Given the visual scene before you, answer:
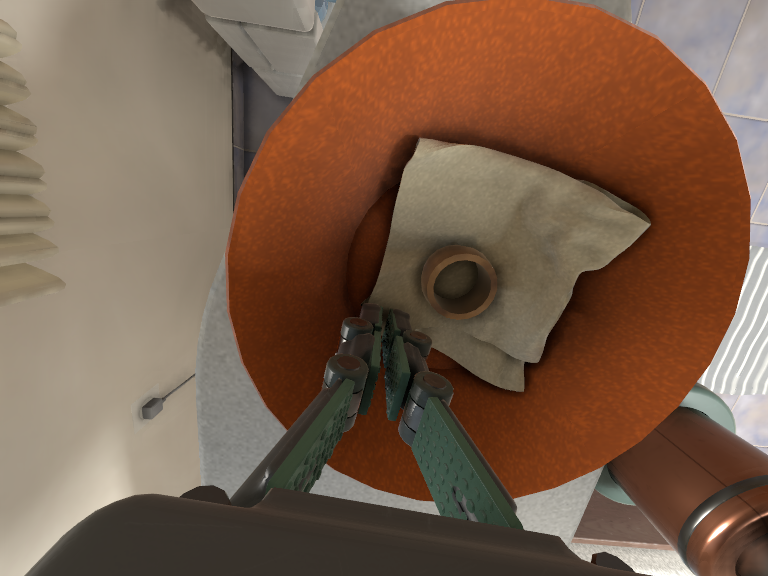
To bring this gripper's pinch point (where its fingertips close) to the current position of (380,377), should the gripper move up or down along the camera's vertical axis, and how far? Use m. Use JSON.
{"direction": "down", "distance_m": 0.037}

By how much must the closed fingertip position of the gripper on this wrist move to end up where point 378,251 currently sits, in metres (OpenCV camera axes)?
(-0.003, -0.054, 0.032)

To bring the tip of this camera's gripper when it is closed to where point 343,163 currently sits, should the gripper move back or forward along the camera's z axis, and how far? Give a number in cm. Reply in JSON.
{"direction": "back", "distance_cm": 2.0}

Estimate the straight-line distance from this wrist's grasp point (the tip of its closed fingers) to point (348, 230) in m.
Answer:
0.07

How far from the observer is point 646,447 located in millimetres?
490

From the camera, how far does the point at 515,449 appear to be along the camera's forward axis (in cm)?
18.4

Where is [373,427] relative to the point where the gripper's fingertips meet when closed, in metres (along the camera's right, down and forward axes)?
(-0.006, 0.062, 0.016)

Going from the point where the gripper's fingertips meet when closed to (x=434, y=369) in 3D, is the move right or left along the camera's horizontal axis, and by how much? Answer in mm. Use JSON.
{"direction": "right", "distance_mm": 41}

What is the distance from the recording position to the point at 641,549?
96.8 centimetres

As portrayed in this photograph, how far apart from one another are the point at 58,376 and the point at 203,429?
0.45 m

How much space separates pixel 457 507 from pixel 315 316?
0.13 metres

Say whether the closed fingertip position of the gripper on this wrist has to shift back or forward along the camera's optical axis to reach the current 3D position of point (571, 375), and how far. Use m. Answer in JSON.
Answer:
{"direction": "forward", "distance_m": 0.022}

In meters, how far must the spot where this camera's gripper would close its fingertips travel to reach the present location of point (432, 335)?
0.06

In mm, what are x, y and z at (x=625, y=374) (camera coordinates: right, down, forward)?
(146, 52, 171)

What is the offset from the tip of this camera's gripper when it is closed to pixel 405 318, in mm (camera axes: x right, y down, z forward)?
(14, -10, 3)

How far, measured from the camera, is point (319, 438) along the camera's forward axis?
7.5 cm

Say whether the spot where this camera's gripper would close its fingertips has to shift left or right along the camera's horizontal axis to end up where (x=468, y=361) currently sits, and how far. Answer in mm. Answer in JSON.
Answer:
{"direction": "right", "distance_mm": 64}

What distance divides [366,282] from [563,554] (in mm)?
171

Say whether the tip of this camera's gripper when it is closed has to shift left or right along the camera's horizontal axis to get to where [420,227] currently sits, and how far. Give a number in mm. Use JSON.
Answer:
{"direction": "right", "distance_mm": 25}

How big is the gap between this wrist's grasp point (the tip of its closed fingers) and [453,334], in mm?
71
